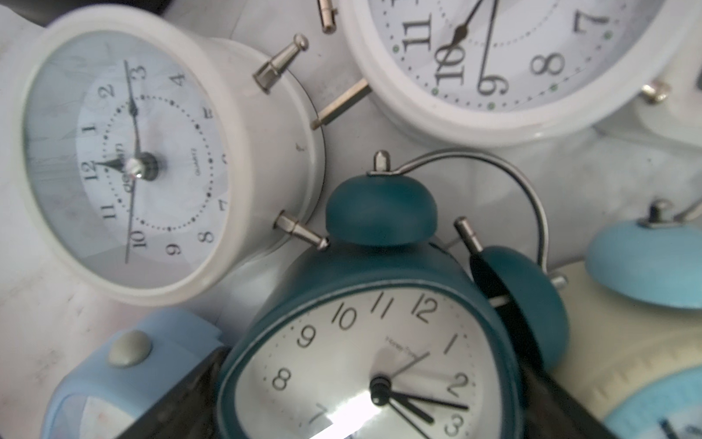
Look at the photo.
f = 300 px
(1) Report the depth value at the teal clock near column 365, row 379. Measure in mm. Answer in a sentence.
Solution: The camera sees the teal clock near column 365, row 379 at a depth of 88 millimetres.
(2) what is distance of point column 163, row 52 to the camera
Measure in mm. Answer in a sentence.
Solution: The estimated depth of point column 163, row 52 from the camera is 74 millimetres.
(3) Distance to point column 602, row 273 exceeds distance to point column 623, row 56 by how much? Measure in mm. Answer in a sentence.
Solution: From the camera, point column 602, row 273 is more distant than point column 623, row 56 by 25 millimetres.
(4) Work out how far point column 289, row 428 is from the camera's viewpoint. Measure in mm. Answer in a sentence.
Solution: The z-distance from the camera to point column 289, row 428 is 93 millimetres.
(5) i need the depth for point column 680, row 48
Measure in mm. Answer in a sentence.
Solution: Relative to the camera, point column 680, row 48 sits at a depth of 72 millimetres.
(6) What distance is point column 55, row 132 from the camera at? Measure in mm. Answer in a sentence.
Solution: The estimated depth of point column 55, row 132 from the camera is 88 millimetres.
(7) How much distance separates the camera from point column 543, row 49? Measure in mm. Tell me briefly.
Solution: Point column 543, row 49 is at a depth of 70 millimetres.
